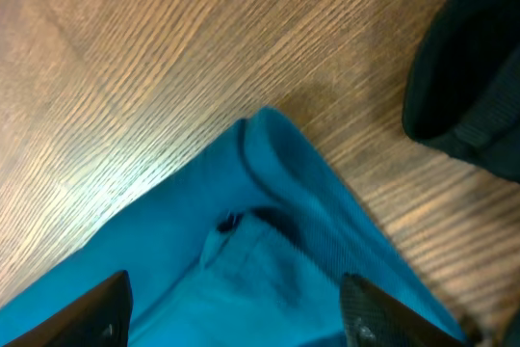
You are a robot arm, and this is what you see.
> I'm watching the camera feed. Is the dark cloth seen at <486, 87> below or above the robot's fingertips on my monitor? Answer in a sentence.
In the image, the dark cloth seen at <486, 87> is above the robot's fingertips.
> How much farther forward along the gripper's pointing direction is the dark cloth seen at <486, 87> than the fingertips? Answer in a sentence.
Measured along the approach axis, the fingertips are short of the dark cloth seen at <486, 87> by 2.5 centimeters.
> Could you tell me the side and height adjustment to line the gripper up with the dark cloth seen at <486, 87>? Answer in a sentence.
Aligning the claw with the dark cloth seen at <486, 87> in the tool frame takes 7.4 centimeters right and 5.6 centimeters up.
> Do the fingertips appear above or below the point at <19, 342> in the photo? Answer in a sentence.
In the photo, the fingertips are above the point at <19, 342>.
